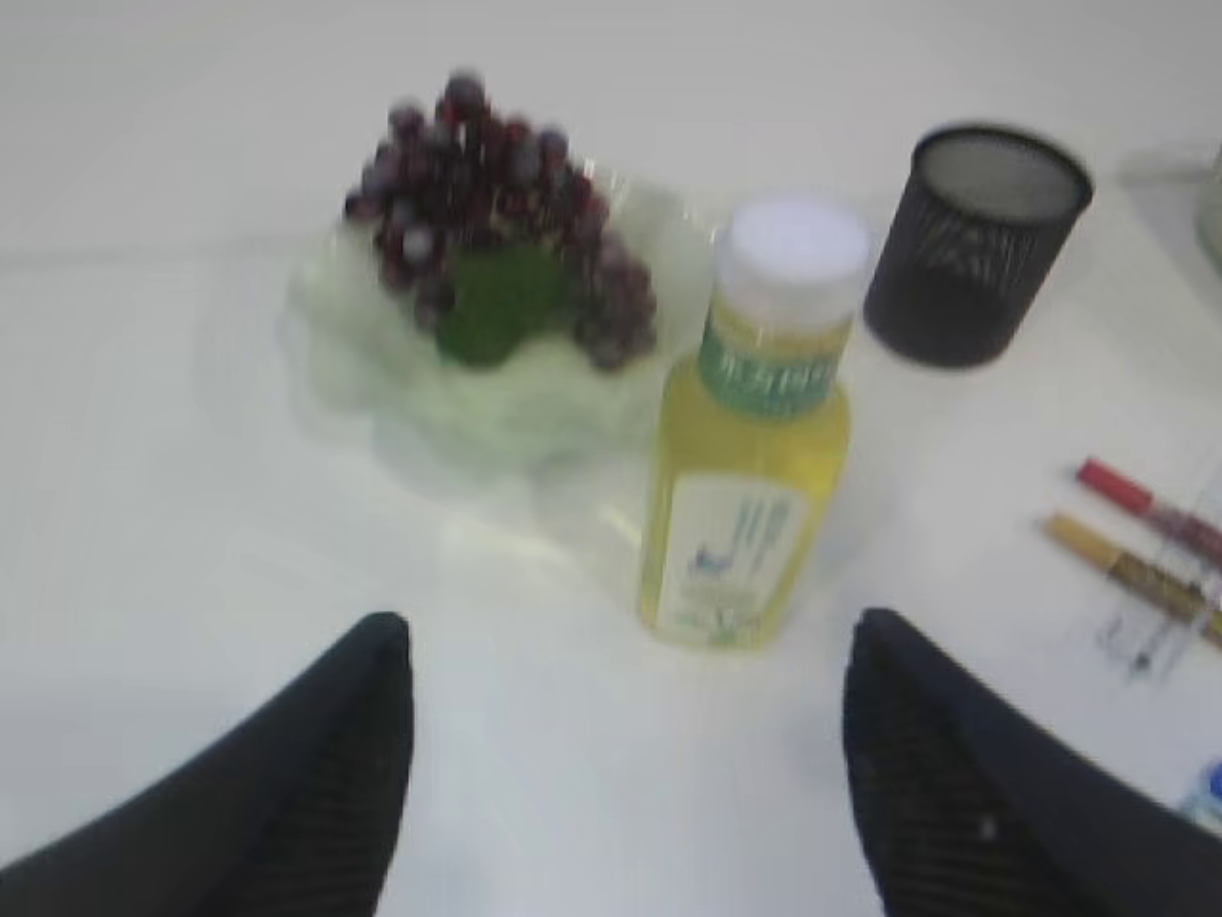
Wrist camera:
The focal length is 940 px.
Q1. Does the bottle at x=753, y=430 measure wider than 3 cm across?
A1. yes

